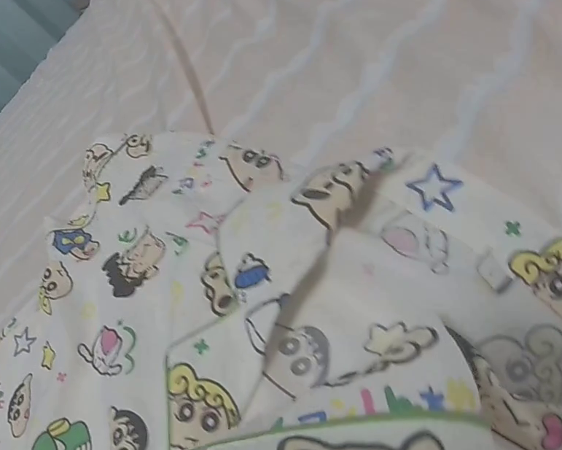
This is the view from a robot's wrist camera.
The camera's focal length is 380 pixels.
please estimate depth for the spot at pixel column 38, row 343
about 25.9 cm
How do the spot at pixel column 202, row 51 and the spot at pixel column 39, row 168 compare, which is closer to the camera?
the spot at pixel column 202, row 51
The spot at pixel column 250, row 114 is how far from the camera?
about 31.4 cm
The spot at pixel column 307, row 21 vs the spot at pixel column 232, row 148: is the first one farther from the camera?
yes
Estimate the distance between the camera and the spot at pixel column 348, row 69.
about 29.2 cm
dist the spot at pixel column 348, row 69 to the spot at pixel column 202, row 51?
about 18.5 cm
